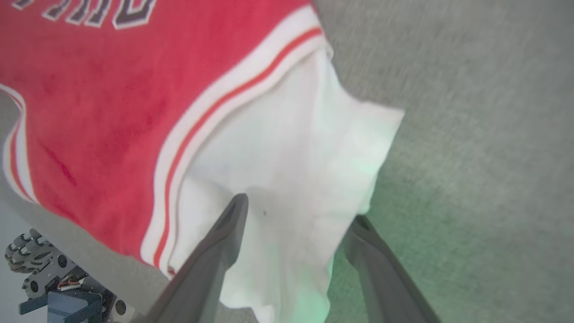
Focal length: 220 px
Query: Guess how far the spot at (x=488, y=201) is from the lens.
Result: 10.2 cm
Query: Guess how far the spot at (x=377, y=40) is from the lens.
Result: 11.3 cm
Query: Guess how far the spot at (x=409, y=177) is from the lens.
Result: 10.9 cm
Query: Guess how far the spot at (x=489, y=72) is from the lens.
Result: 10.3 cm
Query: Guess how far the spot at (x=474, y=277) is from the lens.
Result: 10.4 cm
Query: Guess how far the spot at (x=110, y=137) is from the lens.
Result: 15.1 cm
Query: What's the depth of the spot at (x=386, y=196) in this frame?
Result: 11.1 cm
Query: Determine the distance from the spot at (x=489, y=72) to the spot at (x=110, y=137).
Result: 22.7 cm
